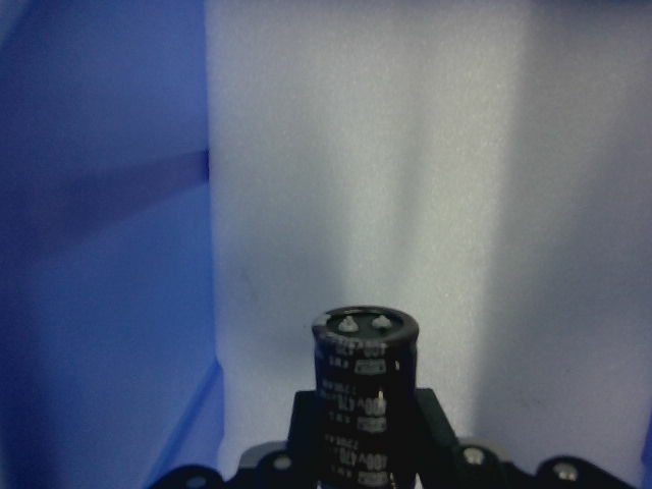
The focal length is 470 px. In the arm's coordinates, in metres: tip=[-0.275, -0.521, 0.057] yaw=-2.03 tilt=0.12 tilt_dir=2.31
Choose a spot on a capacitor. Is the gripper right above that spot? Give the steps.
Capacitor: at (365, 343)
Where the gripper would land: (361, 375)
Error right in the image ≈ -0.001 m
Error up in the image ≈ 0.040 m
Image right, in the arm's axes = (cos(yaw), sin(yaw)) = (cos(-2.03), sin(-2.03)) = (-0.443, -0.896)
Image up, in the arm's axes = (-sin(yaw), cos(yaw)) = (0.896, -0.443)
Move = error right × image right + error up × image up = -0.001 × (-0.443, -0.896) + 0.040 × (0.896, -0.443) = (0.036, -0.017) m
Goal = tip + move = (-0.275, -0.521) + (0.036, -0.017) = (-0.239, -0.538) m
Distance to move = √(0.036² + (-0.017)²) = 0.040 m
Lined up (within 0.02 m)? 0.040 ≥ 0.02, so no
